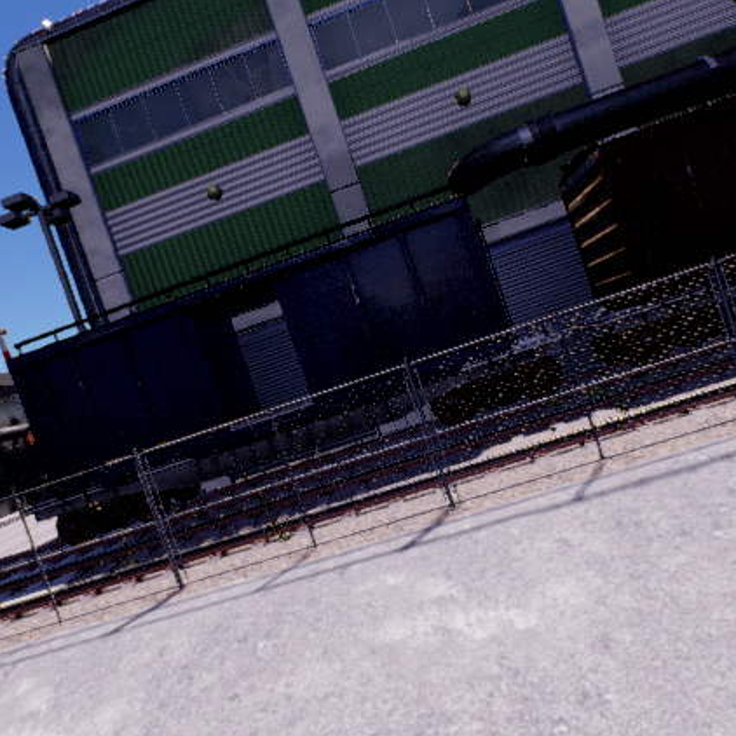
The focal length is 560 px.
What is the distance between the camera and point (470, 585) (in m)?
5.60

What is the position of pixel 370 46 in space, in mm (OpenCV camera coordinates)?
(56, -9681, 17256)

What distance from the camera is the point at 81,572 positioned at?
1106 centimetres

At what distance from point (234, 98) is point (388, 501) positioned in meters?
14.5

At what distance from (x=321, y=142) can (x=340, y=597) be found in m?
14.5

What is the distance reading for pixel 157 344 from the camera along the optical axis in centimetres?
1265

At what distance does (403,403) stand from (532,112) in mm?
10247

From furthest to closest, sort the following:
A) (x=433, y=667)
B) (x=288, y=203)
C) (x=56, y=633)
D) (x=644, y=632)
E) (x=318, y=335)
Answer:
(x=288, y=203) > (x=318, y=335) > (x=56, y=633) > (x=433, y=667) > (x=644, y=632)

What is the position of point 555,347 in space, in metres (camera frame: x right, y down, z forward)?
(4.03, -0.41, 12.13)

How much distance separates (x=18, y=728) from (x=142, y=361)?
26.6ft

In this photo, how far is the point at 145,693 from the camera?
5629 mm

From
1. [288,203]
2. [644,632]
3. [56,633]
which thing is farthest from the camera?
[288,203]

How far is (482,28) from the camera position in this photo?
55.4 ft

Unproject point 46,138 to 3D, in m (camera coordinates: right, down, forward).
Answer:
(-10.18, -7.21, 17.78)

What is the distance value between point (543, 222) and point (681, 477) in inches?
472

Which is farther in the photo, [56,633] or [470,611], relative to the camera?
[56,633]

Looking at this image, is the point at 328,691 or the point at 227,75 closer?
the point at 328,691

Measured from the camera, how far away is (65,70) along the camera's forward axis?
1788cm

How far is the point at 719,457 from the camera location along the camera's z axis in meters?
6.49

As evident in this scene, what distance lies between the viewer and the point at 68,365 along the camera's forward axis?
12.8 m

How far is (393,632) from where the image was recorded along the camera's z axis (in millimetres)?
5267

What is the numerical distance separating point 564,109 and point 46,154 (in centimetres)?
1665

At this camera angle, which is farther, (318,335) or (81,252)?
(81,252)
